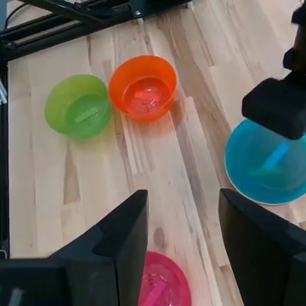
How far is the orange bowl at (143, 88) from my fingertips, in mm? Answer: 426
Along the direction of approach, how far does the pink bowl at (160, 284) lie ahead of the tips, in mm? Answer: 202
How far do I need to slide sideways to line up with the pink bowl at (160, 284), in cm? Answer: left by 1.1
